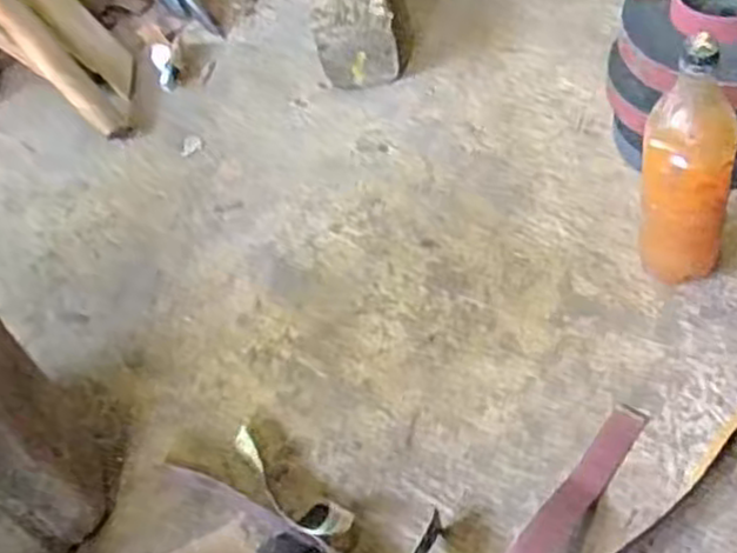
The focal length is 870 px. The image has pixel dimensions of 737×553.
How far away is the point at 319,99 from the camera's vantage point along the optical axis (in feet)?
3.835

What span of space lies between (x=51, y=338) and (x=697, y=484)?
0.671m

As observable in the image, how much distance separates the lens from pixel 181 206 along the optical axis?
106.7cm

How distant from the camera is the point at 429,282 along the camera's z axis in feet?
3.023

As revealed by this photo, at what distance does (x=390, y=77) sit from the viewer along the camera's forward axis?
1.138m

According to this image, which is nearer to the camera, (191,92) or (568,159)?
(568,159)

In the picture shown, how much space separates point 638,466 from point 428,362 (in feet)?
0.752

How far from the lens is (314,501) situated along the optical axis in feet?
2.557

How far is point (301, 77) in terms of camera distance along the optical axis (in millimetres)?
1206

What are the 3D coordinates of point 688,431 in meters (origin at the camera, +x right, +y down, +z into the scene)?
(0.287, 0.139, 0.742)

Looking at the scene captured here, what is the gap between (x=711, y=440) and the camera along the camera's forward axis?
72.7 cm

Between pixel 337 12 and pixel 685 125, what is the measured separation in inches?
21.01

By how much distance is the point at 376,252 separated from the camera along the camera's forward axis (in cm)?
96.2

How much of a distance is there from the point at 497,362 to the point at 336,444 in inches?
6.65

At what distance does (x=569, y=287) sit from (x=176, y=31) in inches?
28.92

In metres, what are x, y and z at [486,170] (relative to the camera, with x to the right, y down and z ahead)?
(0.141, -0.125, 1.014)

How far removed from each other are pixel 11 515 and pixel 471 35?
2.690 feet

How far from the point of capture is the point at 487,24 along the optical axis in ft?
4.031

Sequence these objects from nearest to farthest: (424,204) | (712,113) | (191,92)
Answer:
1. (712,113)
2. (424,204)
3. (191,92)

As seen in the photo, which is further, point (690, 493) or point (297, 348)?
point (297, 348)

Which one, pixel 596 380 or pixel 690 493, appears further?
pixel 596 380

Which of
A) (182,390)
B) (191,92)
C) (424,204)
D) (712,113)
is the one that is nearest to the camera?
(712,113)

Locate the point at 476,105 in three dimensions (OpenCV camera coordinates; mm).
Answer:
(139, -216, 1091)
